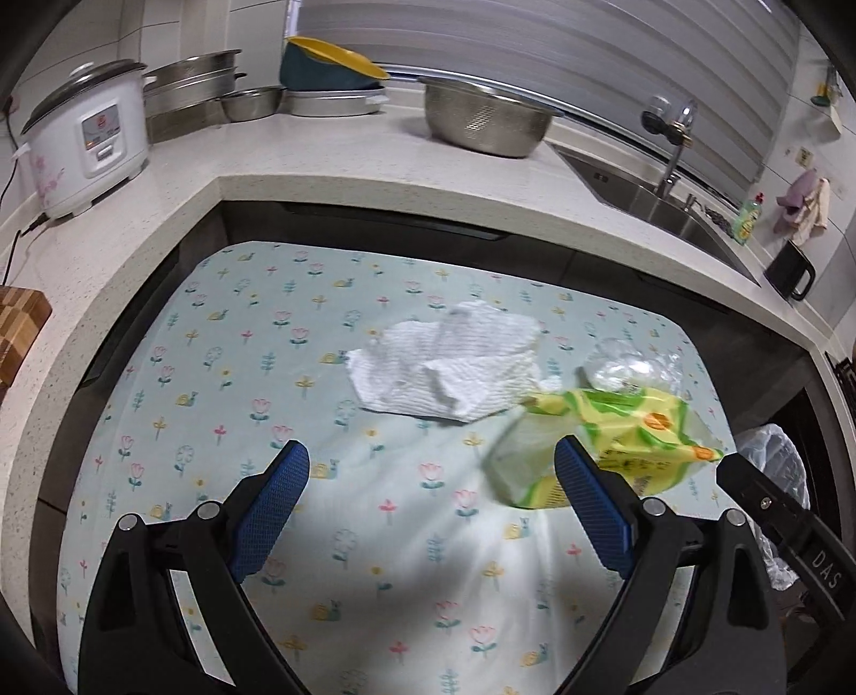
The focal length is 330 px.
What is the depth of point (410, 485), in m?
0.210
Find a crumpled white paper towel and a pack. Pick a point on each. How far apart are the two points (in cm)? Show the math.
Crumpled white paper towel: pixel (449, 374), depth ≈ 22.2 cm
Pack: pixel (626, 369), depth ≈ 25.7 cm
Offset in the image plane ≈ 16.2 cm
Depth offset = 25.7 - 22.2 = 3.5 cm
Total distance = √(offset in the image plane² + depth offset²) = √(16.2² + 3.5²) = 16.6 cm
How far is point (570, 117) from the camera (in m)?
0.727
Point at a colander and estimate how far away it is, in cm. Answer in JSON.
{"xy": [487, 123], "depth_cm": 44.3}
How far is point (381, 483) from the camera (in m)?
0.208
